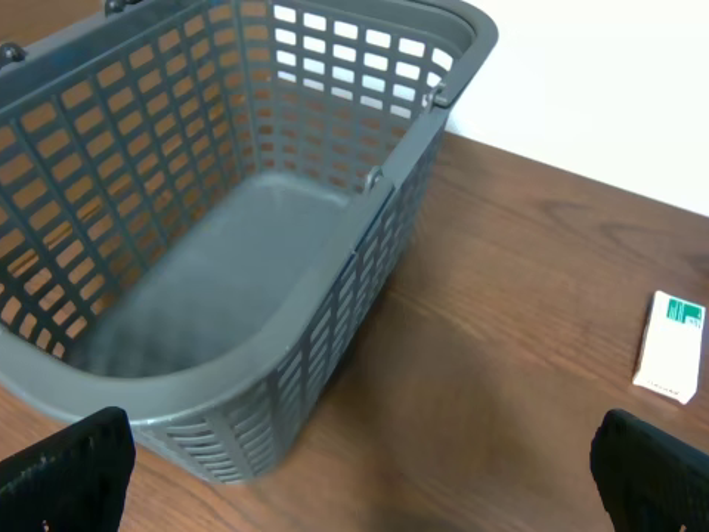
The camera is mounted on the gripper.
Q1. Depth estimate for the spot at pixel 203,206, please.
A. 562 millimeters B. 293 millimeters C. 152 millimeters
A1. A

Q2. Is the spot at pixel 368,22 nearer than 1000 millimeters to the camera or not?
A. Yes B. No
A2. A

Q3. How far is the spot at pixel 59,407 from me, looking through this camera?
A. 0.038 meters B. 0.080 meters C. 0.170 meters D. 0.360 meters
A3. C

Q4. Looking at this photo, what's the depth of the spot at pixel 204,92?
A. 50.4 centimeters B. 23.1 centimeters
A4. A

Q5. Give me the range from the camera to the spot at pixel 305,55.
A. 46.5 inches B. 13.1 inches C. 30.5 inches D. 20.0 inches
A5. D

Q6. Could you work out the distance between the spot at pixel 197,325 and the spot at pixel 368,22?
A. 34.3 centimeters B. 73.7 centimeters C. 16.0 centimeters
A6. A

